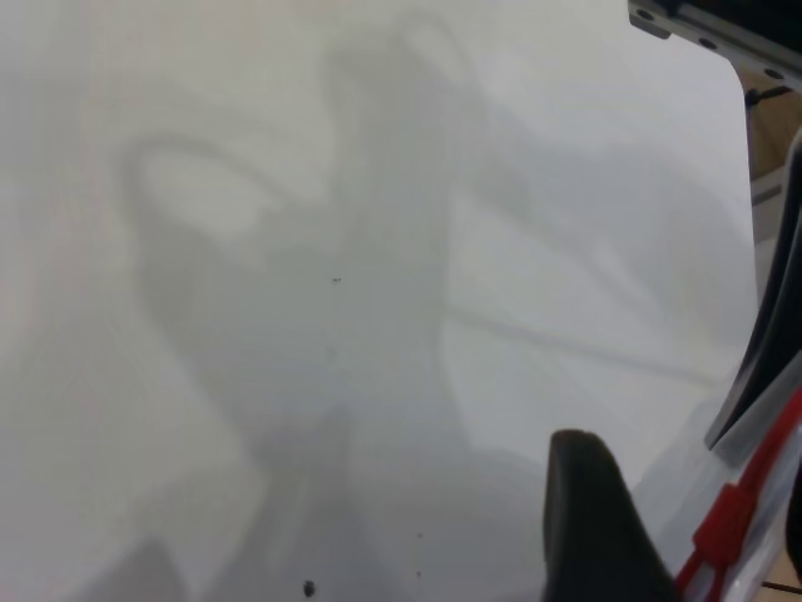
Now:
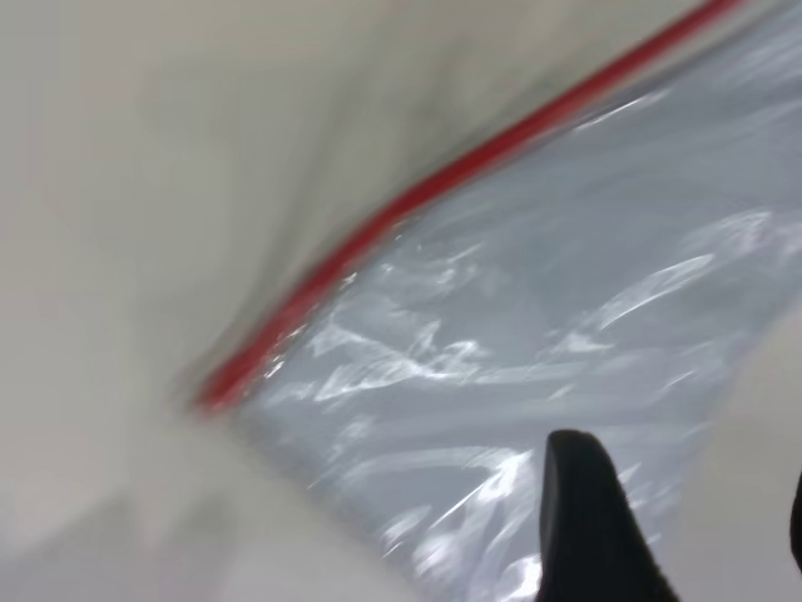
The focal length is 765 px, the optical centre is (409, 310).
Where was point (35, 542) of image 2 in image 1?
out of view
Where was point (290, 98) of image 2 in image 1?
out of view
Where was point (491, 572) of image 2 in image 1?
out of view
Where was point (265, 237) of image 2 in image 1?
out of view
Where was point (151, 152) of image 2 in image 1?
out of view
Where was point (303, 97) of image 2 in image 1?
out of view
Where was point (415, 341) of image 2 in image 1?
out of view
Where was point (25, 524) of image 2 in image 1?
out of view
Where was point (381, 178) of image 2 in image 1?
out of view
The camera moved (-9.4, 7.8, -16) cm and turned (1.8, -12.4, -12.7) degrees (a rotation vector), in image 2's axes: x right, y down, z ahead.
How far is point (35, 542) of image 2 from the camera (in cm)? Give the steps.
Same point in image 1: out of view, so can't triangulate
Estimated depth ≈ 24.8 cm
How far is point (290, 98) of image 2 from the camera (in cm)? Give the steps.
Same point in image 1: out of view, so can't triangulate
Estimated depth ≈ 31.7 cm
